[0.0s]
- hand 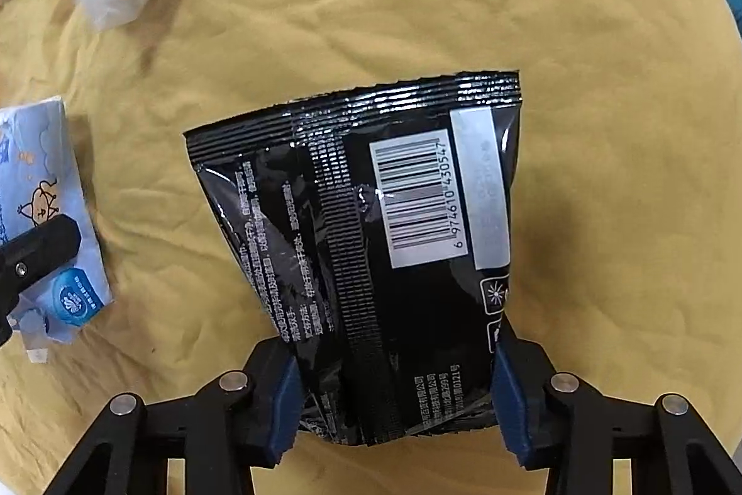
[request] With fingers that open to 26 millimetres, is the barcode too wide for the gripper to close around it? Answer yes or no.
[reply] No.
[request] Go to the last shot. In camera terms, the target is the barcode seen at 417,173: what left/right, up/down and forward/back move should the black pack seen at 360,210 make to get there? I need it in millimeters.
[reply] Right: 11 millimetres, up: 7 millimetres, back: 2 millimetres.
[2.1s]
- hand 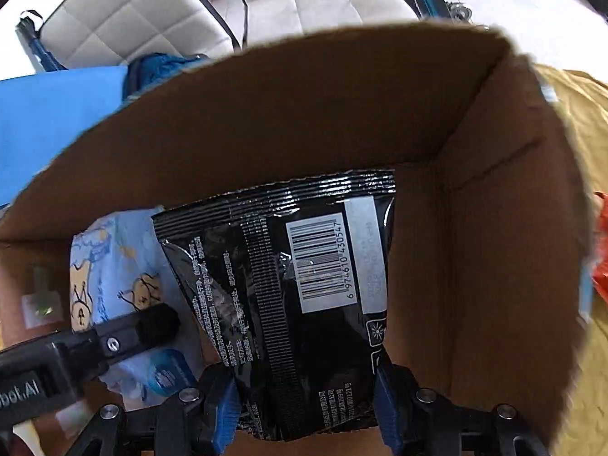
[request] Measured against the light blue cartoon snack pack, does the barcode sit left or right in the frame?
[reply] Right.
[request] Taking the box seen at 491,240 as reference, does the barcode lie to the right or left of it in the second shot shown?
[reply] Left.
